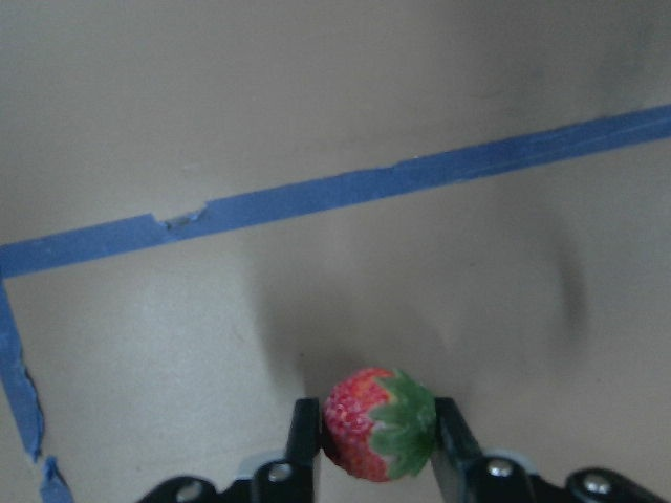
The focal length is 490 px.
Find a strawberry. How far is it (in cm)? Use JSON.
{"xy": [379, 413], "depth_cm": 13.2}
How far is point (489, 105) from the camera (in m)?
0.146
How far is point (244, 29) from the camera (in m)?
0.139
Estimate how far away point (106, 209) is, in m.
0.145
